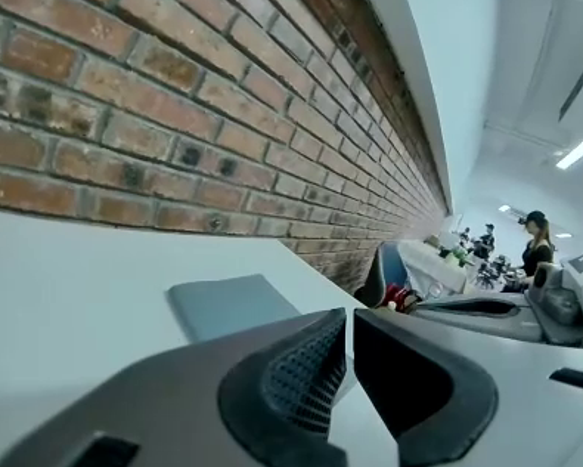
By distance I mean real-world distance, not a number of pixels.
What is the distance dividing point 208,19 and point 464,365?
478 mm

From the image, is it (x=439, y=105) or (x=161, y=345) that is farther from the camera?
(x=439, y=105)

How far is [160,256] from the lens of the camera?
1.155 ft

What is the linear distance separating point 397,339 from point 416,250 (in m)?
1.876

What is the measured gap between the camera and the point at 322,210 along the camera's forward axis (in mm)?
738

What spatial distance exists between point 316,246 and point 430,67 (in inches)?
28.99

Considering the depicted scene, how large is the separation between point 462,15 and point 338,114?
769mm

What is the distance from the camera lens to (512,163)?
2639 millimetres

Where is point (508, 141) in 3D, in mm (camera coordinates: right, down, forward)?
(3562, -1486, 2399)

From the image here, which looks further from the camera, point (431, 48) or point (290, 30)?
point (431, 48)

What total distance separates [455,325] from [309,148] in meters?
0.529

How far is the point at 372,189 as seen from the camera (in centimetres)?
93.3

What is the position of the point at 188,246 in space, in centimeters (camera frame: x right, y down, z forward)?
(-19.3, 2.6, 42.0)

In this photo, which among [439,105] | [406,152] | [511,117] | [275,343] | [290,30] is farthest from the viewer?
[511,117]

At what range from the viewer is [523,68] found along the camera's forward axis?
4.154 feet

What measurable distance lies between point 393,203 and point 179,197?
1.137 meters

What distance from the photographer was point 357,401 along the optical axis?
0.241m

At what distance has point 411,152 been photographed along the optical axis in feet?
3.536

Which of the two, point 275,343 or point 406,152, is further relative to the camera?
point 406,152

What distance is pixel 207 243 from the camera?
0.460 meters

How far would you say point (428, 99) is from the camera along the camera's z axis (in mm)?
669

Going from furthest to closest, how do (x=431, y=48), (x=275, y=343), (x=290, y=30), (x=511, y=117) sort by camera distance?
1. (x=511, y=117)
2. (x=431, y=48)
3. (x=290, y=30)
4. (x=275, y=343)

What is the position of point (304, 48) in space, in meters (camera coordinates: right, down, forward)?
(0.009, -0.401, 0.394)
